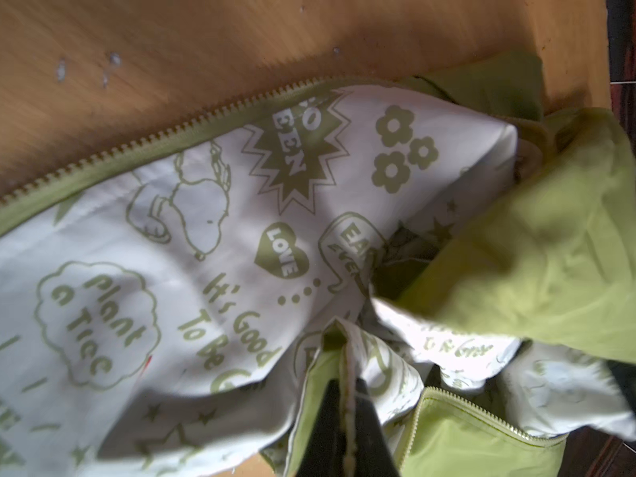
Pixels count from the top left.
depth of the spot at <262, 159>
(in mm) About 133 mm from the camera.
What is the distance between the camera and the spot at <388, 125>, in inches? About 5.0 in from the camera.
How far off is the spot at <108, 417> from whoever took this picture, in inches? Depth: 4.4 in.
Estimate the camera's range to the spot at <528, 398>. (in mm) The spot at <528, 398> sits about 210 mm away.
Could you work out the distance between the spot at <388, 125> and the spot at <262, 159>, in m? Straight line: 0.062 m.
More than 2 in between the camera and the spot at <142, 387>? Yes
